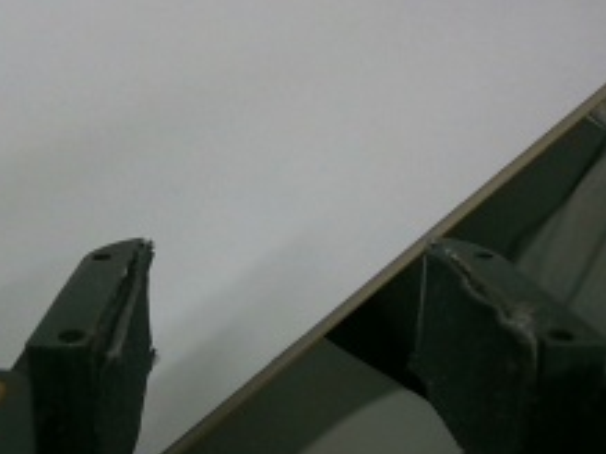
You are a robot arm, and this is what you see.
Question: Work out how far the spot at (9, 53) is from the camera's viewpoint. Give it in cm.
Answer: Looks like 16.4 centimetres.

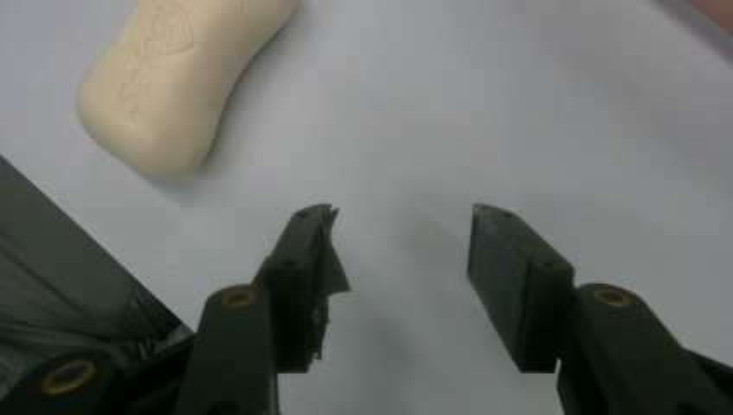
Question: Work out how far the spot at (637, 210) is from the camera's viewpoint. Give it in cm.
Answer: Looks like 12.7 centimetres.

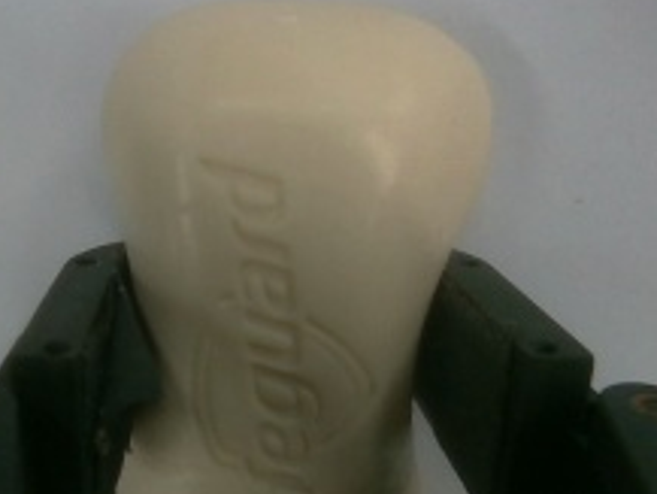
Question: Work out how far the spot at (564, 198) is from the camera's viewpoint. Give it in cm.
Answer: Looks like 11.0 centimetres.

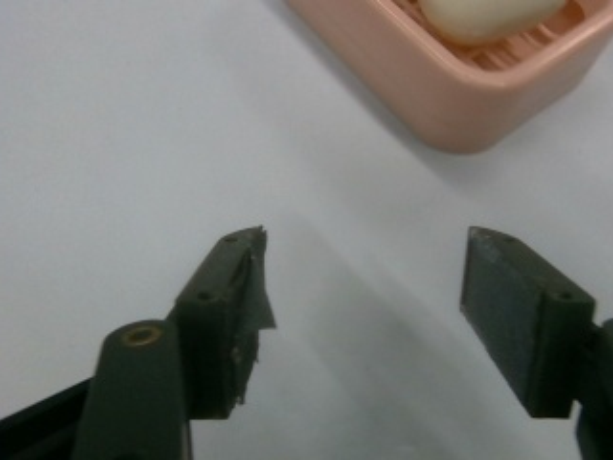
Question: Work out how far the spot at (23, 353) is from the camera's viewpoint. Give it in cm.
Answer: Looks like 12.3 centimetres.

